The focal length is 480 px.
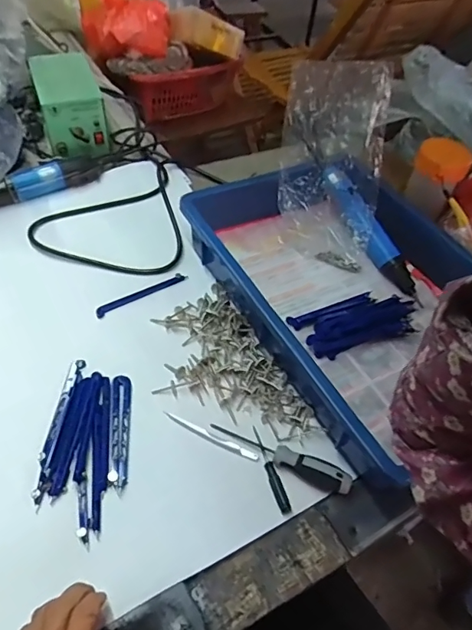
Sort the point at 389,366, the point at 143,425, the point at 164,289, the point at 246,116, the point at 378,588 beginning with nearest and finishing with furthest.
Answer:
1. the point at 143,425
2. the point at 389,366
3. the point at 164,289
4. the point at 378,588
5. the point at 246,116

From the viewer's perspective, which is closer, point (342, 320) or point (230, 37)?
point (342, 320)

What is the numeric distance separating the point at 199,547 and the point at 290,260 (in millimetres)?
393

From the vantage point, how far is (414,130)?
2.814ft

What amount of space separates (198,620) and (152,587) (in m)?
0.05

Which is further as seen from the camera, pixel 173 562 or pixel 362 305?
pixel 362 305

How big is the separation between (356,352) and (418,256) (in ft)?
0.68

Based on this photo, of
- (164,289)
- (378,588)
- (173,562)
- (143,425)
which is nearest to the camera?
(173,562)

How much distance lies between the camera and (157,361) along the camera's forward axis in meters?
0.56

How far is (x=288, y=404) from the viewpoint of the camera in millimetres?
526

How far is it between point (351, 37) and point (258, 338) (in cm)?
133.4

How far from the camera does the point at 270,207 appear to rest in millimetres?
715

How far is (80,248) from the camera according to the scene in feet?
2.21

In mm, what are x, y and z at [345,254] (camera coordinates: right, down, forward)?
(154, -84, 675)

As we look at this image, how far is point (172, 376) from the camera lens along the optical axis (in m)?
0.54

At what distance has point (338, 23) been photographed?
1.27 m

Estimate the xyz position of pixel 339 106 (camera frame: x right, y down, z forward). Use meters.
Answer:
(0.137, -0.275, 0.635)

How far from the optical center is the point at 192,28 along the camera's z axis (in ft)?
3.46

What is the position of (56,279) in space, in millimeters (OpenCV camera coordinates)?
(-235, -47, 629)

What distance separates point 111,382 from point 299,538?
0.823ft

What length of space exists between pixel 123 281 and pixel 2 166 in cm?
21.4

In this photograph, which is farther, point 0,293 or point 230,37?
point 230,37

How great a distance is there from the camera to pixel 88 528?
42.9 centimetres
